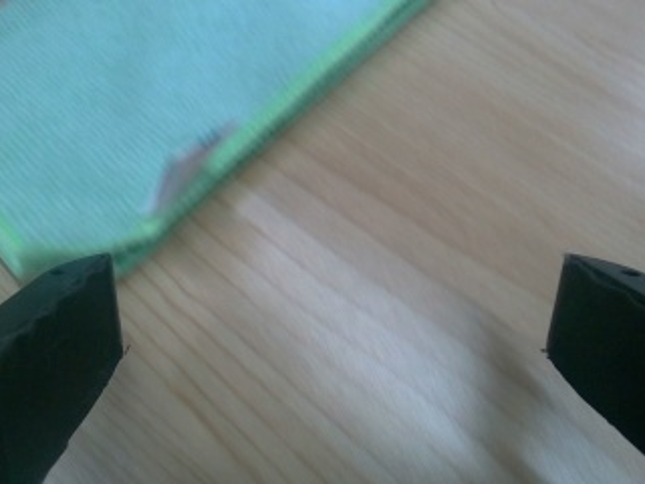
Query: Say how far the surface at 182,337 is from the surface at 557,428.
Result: It comes to 9.3 cm.
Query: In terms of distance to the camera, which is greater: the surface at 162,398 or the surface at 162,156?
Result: The surface at 162,156 is further.
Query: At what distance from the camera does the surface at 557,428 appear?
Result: Looks like 10.5 cm.
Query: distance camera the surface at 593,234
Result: The camera is 12.7 cm from the surface at 593,234.
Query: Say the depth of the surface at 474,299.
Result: Approximately 11.8 cm.
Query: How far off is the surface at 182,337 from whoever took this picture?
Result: Roughly 11.1 cm from the viewpoint.
